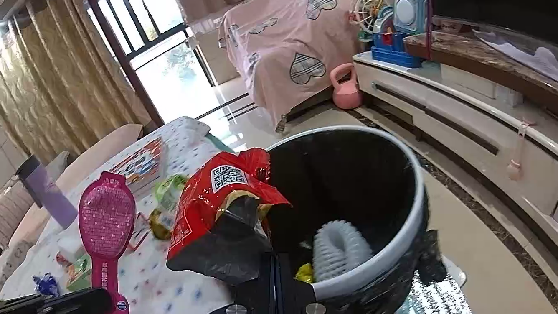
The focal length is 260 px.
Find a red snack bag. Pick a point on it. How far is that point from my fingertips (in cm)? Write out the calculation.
Where the fingertips would meet: at (272, 264), depth ≈ 12.9 cm
Red snack bag: at (219, 238), depth ≈ 10.8 cm
Forward = object depth - fingertip depth = 10.8 - 12.9 = -2.1 cm
Right of the fingertips ≈ -2.3 cm
Down from the fingertips ≈ -1.7 cm
Total distance = √(forward² + right² + down²) = √((-2.1)² + (-2.3)² + (-1.7)²) = 3.5 cm
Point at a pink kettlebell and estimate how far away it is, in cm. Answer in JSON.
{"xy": [347, 95], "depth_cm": 133.0}
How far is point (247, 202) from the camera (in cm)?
10.7
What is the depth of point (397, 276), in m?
0.149
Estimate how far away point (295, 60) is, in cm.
125.7
